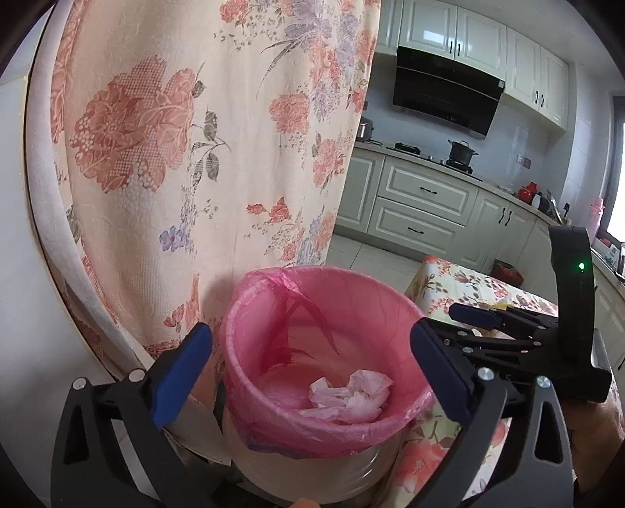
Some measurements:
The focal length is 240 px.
- Which lies at the greater depth: the floral cloth at <176, 137> or the pink liner at <274, 313>? Use a full sentence.
- Seen from the camera, of the floral cloth at <176, 137> and the pink liner at <274, 313> the further one is the pink liner.
- Guess how far point <379, 71> is from the lens. Use a full sentence.
- From the viewpoint of this photo, point <379, 71> is 165.8 centimeters away.
- how far away is the crumpled white plastic bag at <350, 395> from the floral cloth at <176, 137>
Use a full sentence.
- The real-world distance between the floral cloth at <176, 137> and the crumpled white plastic bag at <350, 395> is approximately 35.5 centimeters.
- Depth check: which is nearer the camera, point <363, 249> or the crumpled white plastic bag at <350, 395>? Use a full sentence.
- Of point <363, 249> and the crumpled white plastic bag at <350, 395>, the one in front from the camera's view is the crumpled white plastic bag at <350, 395>.
- Depth to point <343, 102>, please. Tell me briefly.
- The camera is separated from point <343, 102> by 46.1 centimeters.
